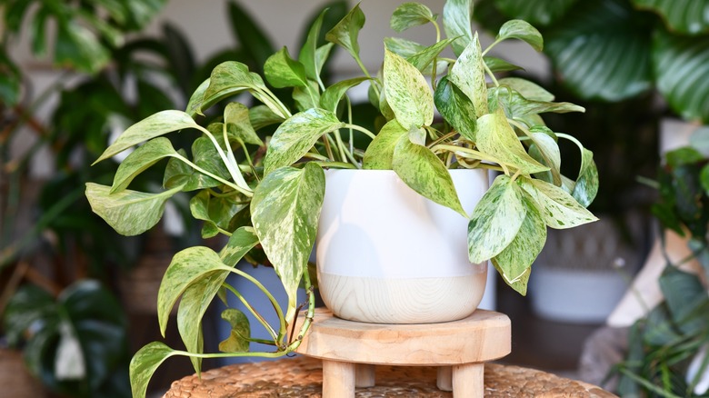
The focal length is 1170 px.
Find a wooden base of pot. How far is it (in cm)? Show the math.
Location: (407, 350)
Edge pixels: (298, 352), (509, 346)
Size in the image = sqrt((509 - 298)^2 + (352 - 346)^2) = 211 px
Real size: about 17.4 cm
Depth = focal length * real size / size in the image = 1170 * 17.4 / 211 = 96.5 cm
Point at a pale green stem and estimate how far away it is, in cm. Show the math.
Location: (214, 176)
Edge pixels: (173, 154), (253, 195)
Size in the image = sqrt((253 - 173)^2 + (195 - 154)^2) = 90 px
Real size: about 7.5 cm
Depth = focal length * real size / size in the image = 1170 * 7.5 / 90 = 97.5 cm
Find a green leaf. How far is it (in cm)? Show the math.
Location: (289, 221)
Edge pixels: (287, 321), (291, 168)
Size in the image = sqrt((291 - 287)^2 + (321 - 168)^2) = 153 px
Real size: about 11.7 cm
Depth = focal length * real size / size in the image = 1170 * 11.7 / 153 = 89.5 cm
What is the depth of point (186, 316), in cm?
94.5
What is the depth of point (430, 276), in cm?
96.3
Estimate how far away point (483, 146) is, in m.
0.910
